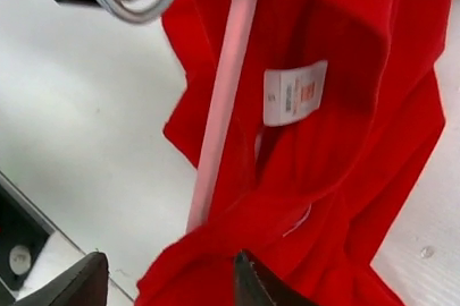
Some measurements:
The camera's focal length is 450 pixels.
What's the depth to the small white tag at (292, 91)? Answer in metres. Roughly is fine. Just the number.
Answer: 0.18
